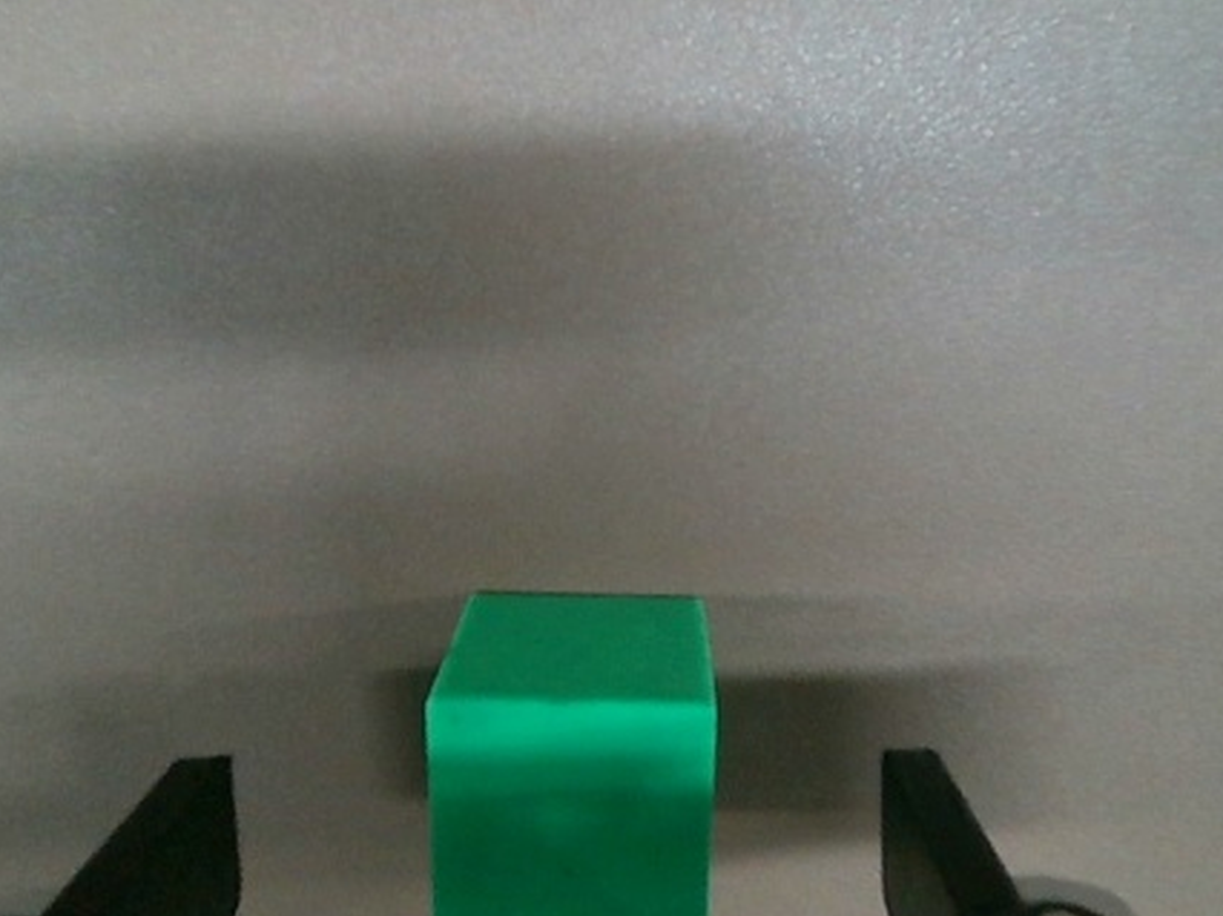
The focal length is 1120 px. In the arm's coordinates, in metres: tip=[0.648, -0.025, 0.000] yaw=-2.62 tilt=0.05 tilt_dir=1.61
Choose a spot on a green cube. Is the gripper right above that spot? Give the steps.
Green cube: pixel (575, 811)
Where the gripper would land: (559, 773)
Error right in the picture ≈ 0.004 m
Error up in the picture ≈ 0.011 m (measured in the arm's xy plane; from this camera angle, the point appears below the landing spot)
Picture right, in the arm's axes = (cos(yaw), sin(yaw)) = (cos(-2.62), sin(-2.62)) = (-0.867, -0.498)
Picture up, in the arm's axes = (-sin(yaw), cos(yaw)) = (0.498, -0.867)
Move = error right · picture right + error up · picture up = 0.004 · (-0.867, -0.498) + 0.011 · (0.498, -0.867) = (0.002, -0.012) m
New position = tip + move = (0.648, -0.025) + (0.002, -0.012) = (0.650, -0.037) m
Length of the move = √(0.002² + (-0.012)²) = 0.012 m
Lined up (within 0.02 m)? 0.012 < 0.02, so yes
